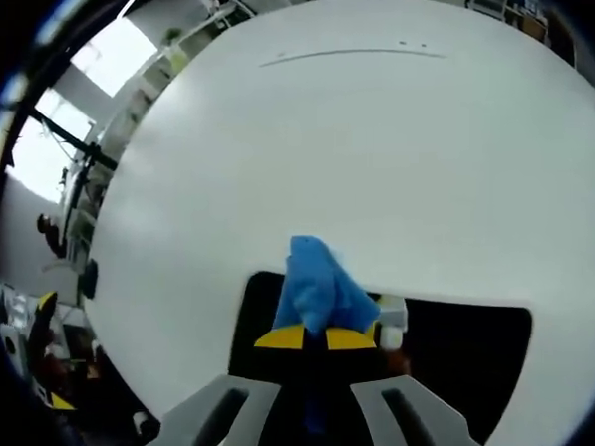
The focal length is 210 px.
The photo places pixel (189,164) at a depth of 24.5 centimetres.
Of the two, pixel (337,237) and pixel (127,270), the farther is pixel (127,270).
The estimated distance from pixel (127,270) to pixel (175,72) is 449.4 centimetres.
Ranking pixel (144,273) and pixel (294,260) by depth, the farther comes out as pixel (144,273).
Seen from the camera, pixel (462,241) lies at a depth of 11.3 centimetres.
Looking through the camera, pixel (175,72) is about 278.7 centimetres away.
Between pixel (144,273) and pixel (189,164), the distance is 15.7 centimetres.
